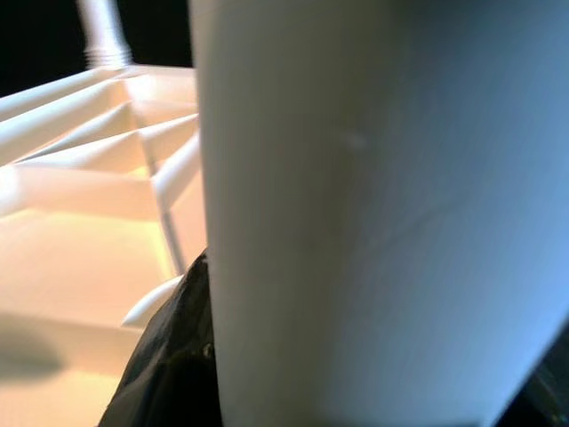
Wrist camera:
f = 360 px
Q1. Of the two, point (129, 367) and point (444, 26), which is closest to the camera?
A1. point (444, 26)

Q2. How far does the camera sit from point (371, 140)? No need to be exact. Don't use digits.
A2. five centimetres

Q3. Say the depth of point (233, 414). No need to be exact. Don't use digits.
A3. seven centimetres

Q4. Need depth of point (335, 124) from the camera. No need to be exact. Don't use digits.
A4. five centimetres

Q5. What depth would a depth sensor at the camera report for point (445, 98)? No need to be exact. Don't use digits.
A5. five centimetres

Q6. Find the real distance, not the image one, between point (371, 140) and point (233, 414). No need to be exact. Don't use digits.
A6. five centimetres

